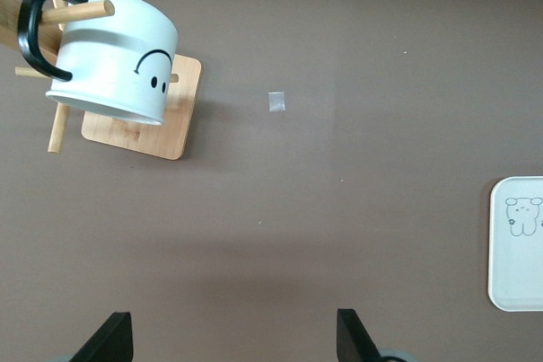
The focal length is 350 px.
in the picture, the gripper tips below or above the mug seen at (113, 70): below
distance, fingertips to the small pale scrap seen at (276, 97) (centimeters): 43
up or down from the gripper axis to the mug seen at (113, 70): up
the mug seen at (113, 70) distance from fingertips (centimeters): 19
